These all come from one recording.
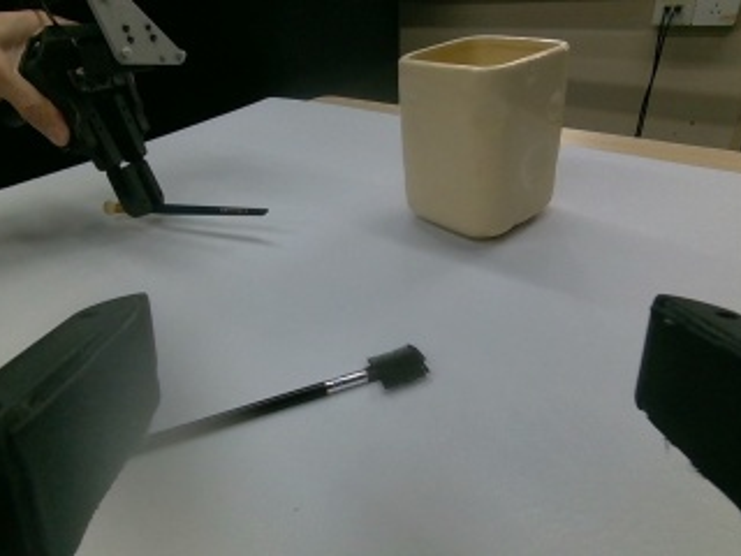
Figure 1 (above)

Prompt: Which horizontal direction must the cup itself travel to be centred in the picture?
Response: left

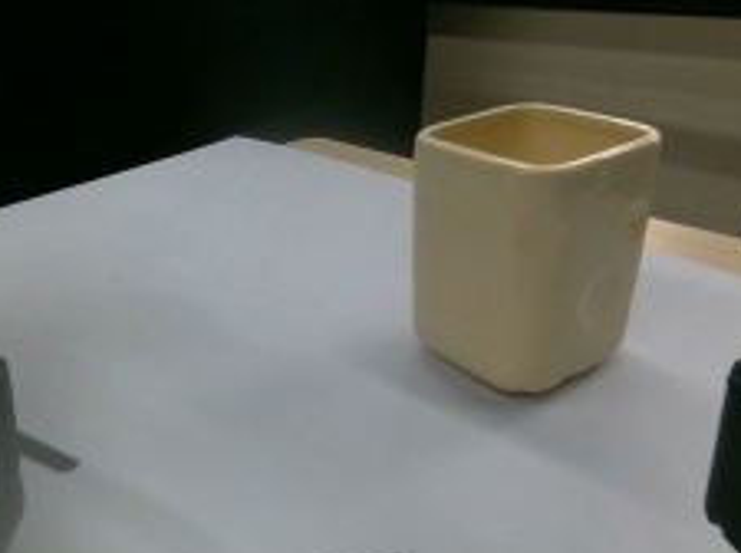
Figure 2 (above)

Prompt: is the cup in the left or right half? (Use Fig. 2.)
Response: right

